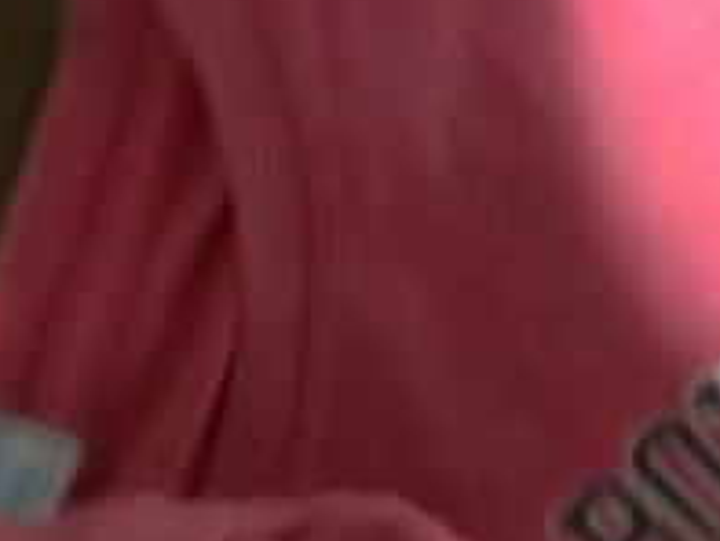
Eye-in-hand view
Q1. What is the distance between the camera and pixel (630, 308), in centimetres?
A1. Roughly 24.6 centimetres

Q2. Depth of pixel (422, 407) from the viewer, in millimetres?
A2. Roughly 228 millimetres

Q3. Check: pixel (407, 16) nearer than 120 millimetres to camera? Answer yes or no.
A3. No

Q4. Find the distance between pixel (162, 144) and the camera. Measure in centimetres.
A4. Roughly 21.0 centimetres

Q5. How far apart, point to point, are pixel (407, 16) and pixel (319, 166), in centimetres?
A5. Roughly 3.3 centimetres

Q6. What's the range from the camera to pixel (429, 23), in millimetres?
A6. Roughly 227 millimetres

